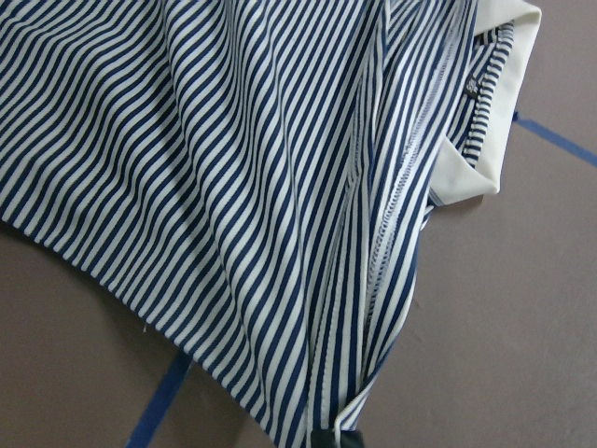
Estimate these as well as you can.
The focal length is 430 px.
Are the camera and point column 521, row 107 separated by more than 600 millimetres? No
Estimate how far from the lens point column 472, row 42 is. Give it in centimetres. Around 30.8 centimetres
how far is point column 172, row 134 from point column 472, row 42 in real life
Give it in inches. Around 8.7 inches
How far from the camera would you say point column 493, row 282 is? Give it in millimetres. Around 274 millimetres
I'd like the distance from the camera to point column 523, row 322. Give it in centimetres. Around 27.0 centimetres
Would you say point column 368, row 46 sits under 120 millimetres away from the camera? No
